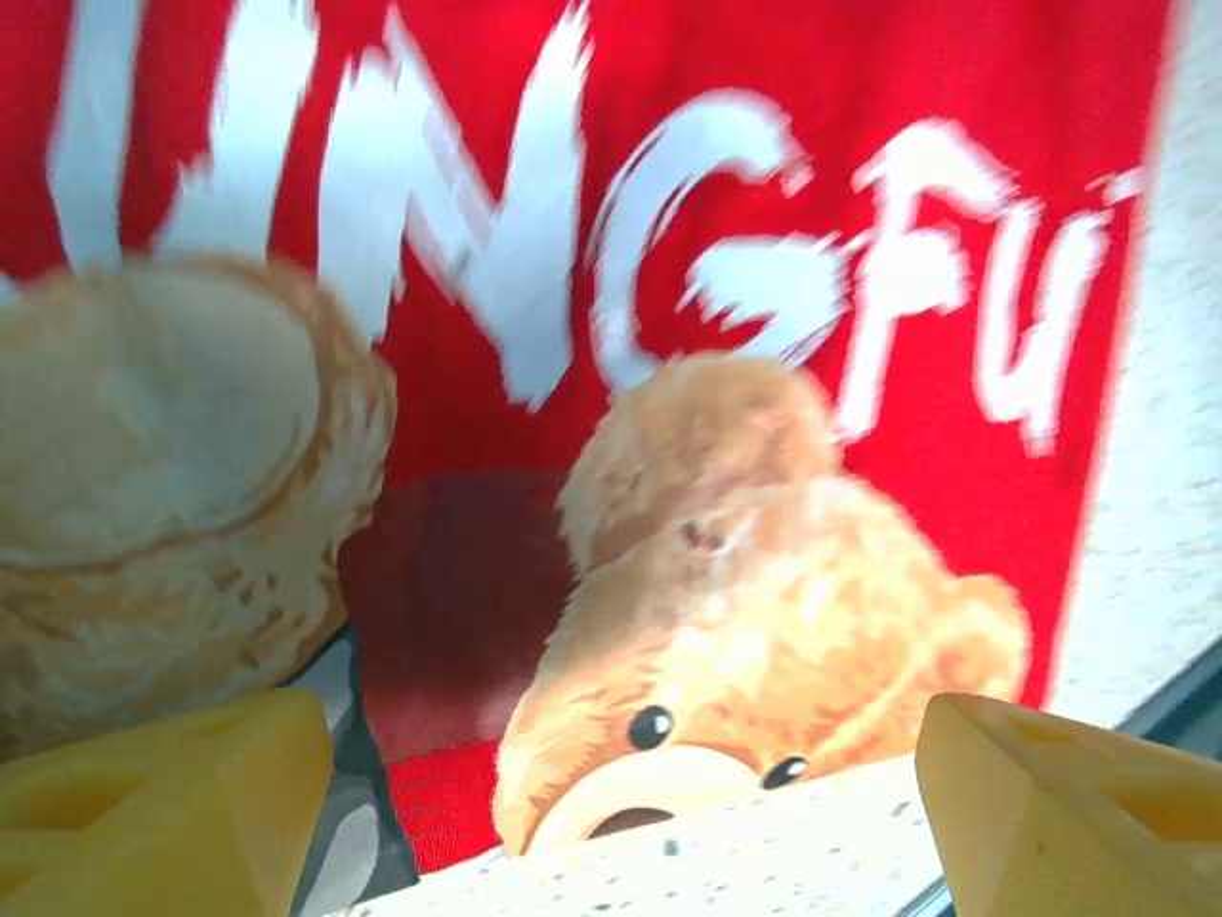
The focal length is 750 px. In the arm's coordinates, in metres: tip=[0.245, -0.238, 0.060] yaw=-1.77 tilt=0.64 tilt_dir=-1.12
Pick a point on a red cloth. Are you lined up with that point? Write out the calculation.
Red cloth: pixel (455, 581)
Where the gripper would land if lowered straight down: (495, 630)
Gap right in the image ≈ -0.007 m
Gap up in the image ≈ 0.010 m
Image right, in the arm's axes = (cos(yaw), sin(yaw)) = (cos(-1.77), sin(-1.77)) = (-0.198, -0.980)
Image up, in the arm's axes = (-sin(yaw), cos(yaw)) = (0.980, -0.198)
Move = gap right * image right + gap up * image up = -0.007 * (-0.198, -0.980) + 0.010 * (0.980, -0.198) = (0.011, 0.005) m
Goal = tip + move = (0.245, -0.238) + (0.011, 0.005) = (0.256, -0.233) m
Distance to move = sqrt(0.011^2 + 0.005^2) = 0.012 m
Lined up (within 0.02 m)? 0.012 < 0.02, so yes
